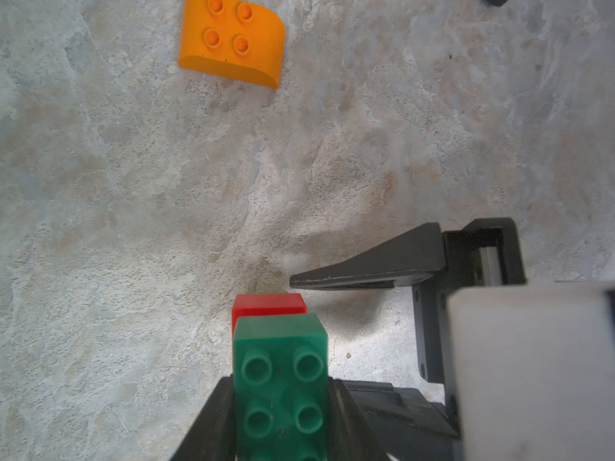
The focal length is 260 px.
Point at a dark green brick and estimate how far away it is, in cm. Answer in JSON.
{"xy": [279, 347], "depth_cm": 7.7}
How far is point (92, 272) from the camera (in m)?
0.165
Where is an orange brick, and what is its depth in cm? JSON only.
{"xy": [231, 43], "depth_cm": 14.3}
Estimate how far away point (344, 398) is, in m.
0.074
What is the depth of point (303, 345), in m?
0.078
